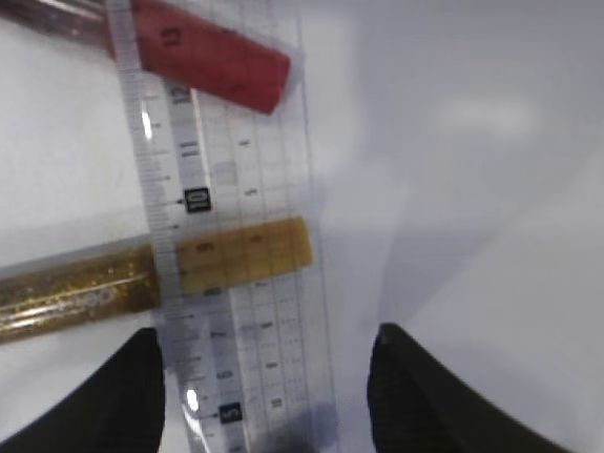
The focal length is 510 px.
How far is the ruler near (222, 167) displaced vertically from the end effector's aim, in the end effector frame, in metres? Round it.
0.04 meters up
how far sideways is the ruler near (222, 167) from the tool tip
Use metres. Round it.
0.01 meters left
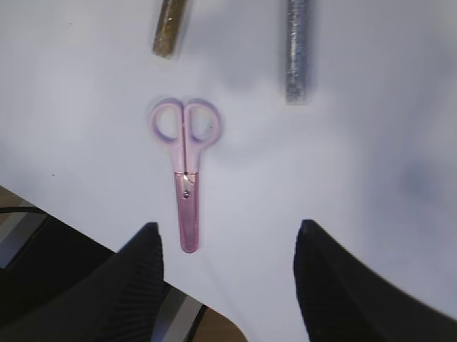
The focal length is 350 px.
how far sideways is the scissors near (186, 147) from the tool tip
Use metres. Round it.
0.03 meters left
